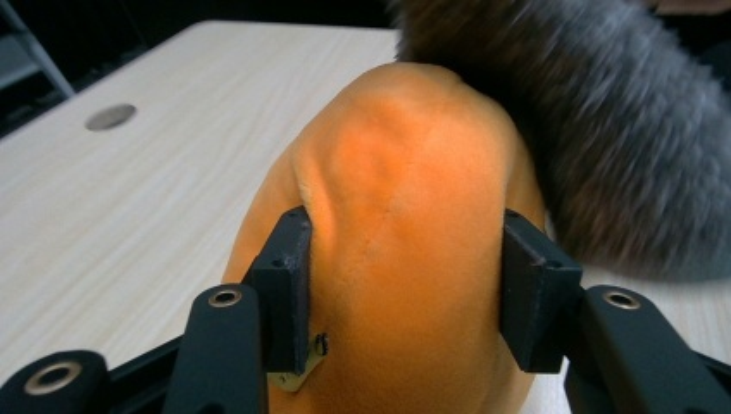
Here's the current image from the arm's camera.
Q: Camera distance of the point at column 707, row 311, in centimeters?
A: approximately 19 cm
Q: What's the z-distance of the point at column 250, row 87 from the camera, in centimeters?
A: approximately 40 cm
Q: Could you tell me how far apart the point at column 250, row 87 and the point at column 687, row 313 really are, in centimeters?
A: approximately 40 cm
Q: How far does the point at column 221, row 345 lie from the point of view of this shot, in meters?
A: approximately 0.06 m
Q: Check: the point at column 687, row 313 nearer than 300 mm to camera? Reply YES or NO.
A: YES
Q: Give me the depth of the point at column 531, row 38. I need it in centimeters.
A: approximately 10 cm
